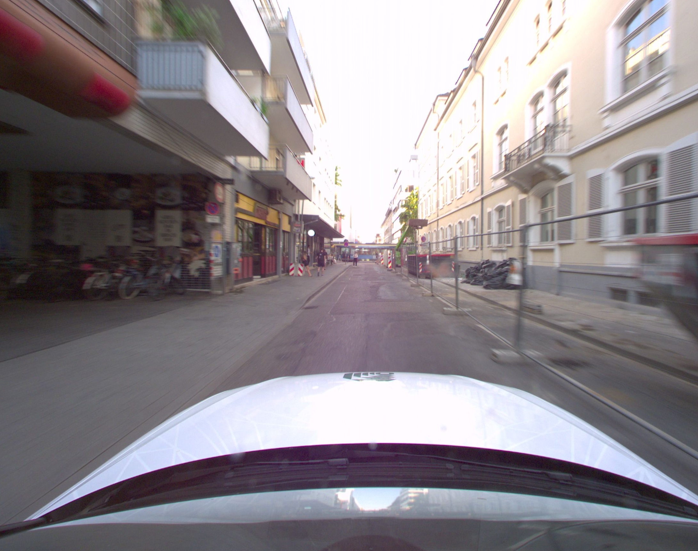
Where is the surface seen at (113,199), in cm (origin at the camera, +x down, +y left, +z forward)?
(-254, 790, 1077)

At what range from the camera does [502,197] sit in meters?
15.3

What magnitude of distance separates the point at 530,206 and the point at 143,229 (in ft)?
48.2

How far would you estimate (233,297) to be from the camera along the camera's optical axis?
998 cm

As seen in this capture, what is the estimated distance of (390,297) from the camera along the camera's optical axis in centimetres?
1097

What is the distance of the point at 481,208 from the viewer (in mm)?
18207

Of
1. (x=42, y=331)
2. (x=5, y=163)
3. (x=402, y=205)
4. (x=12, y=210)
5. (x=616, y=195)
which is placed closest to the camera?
(x=42, y=331)

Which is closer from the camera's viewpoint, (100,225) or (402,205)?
(100,225)

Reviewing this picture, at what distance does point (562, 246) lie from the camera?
10.6m

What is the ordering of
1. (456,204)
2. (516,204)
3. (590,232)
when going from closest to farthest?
(590,232)
(516,204)
(456,204)

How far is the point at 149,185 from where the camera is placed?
1067 centimetres

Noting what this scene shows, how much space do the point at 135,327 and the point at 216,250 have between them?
3.94 meters

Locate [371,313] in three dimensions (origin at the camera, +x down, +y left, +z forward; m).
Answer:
(0.96, -0.61, 8.14)

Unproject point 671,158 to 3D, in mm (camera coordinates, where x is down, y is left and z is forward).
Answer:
(-2611, -7339, 6541)

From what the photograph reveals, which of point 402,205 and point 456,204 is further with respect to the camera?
point 402,205

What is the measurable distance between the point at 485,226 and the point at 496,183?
8.38ft

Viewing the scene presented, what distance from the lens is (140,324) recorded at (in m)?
6.44

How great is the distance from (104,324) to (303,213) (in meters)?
13.9

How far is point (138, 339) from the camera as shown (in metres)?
5.58

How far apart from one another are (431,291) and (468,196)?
1210 cm

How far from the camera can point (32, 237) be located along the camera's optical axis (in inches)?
433

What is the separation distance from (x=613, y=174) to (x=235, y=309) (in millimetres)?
11170

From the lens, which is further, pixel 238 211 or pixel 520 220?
pixel 520 220
